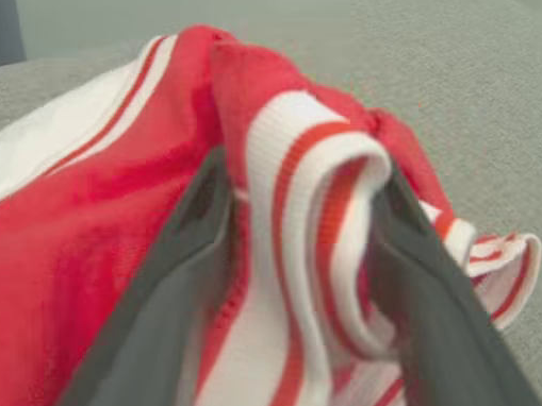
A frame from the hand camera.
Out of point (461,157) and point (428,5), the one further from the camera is point (428,5).
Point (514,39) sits 13.1 inches from the camera.
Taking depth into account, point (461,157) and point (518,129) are 2.0 inches apart.
